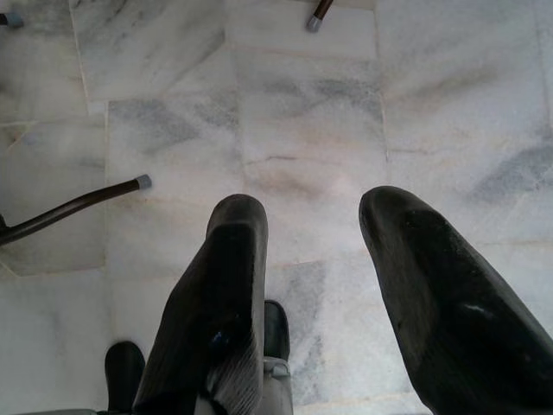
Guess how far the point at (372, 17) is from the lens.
The point at (372, 17) lies at roughly 72.1 cm from the camera.

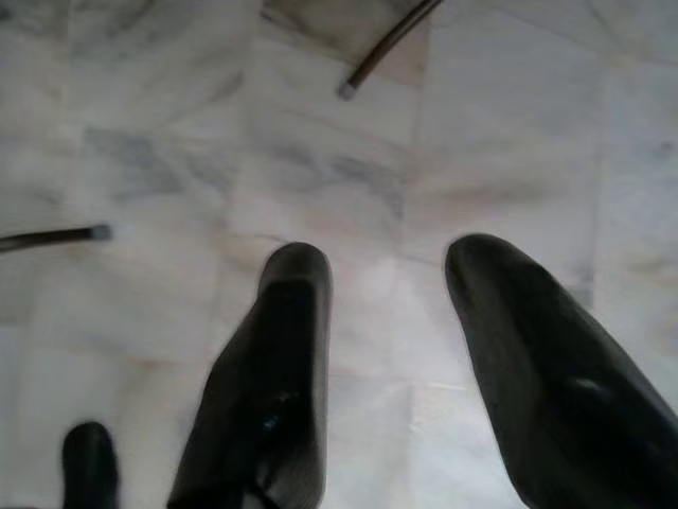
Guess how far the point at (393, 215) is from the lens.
The point at (393, 215) lies at roughly 70.5 cm from the camera.

